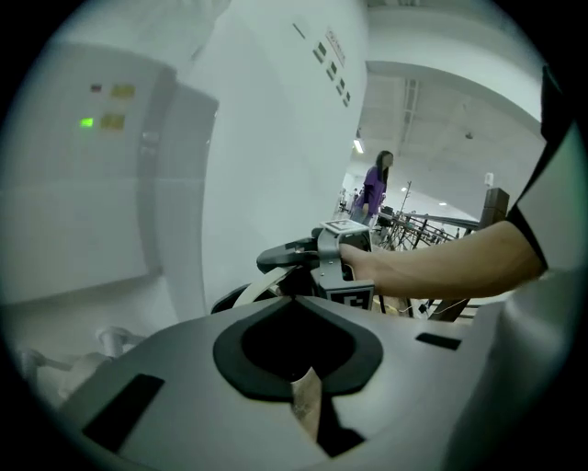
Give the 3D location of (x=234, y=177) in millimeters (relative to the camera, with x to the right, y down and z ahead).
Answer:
(-162, -153, 344)

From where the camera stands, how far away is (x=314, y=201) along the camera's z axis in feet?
2.579

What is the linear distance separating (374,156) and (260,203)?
5.634 metres

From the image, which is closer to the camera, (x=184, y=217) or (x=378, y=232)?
(x=184, y=217)

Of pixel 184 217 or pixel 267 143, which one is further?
pixel 267 143

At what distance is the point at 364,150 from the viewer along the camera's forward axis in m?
4.376

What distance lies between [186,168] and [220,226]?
7.07 inches

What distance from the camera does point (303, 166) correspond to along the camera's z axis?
1.871 ft

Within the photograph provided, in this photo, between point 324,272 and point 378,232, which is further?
point 378,232

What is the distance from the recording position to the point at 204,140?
239mm

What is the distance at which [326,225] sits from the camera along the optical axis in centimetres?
23.8

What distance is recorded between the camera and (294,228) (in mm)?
714

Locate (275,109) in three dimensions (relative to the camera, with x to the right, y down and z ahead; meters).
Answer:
(-0.059, -0.380, 0.340)

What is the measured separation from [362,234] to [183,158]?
37.8 cm

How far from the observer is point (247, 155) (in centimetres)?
34.6

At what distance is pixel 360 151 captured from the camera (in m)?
4.302

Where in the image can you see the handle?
(247, 292)

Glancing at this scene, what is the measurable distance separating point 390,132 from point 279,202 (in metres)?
4.866
